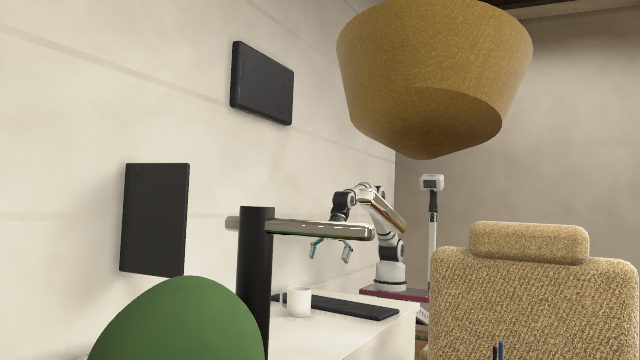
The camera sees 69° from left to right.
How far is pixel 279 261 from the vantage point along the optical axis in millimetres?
2042

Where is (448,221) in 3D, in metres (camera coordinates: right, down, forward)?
(1.249, 0.403, 4.516)

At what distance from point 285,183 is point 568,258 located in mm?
1206

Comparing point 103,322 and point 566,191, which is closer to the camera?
point 103,322

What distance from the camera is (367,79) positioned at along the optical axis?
517mm

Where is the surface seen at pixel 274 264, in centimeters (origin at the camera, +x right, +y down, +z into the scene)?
(-19.6, 36.4, 200.4)

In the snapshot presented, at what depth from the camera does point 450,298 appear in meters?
1.312

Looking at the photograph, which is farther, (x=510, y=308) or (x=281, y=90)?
(x=281, y=90)

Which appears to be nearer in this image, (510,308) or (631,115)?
(510,308)

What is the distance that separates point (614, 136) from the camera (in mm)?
3964

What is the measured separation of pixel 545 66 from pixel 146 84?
3.931 metres

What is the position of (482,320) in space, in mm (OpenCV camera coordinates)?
(445, 385, 1272)

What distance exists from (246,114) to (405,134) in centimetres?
134.3

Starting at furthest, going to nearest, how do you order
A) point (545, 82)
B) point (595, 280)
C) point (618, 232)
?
point (545, 82), point (618, 232), point (595, 280)

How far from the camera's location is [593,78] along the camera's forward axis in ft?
13.325

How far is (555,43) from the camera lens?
4211mm

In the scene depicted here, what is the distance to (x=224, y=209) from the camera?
168.6 centimetres

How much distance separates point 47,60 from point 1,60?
0.341ft

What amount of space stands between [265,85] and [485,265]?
1.078 metres

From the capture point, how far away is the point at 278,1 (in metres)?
2.004

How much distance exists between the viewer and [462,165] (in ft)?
14.744

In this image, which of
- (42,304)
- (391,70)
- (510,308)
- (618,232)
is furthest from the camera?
(618,232)

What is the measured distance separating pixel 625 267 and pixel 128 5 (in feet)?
4.825
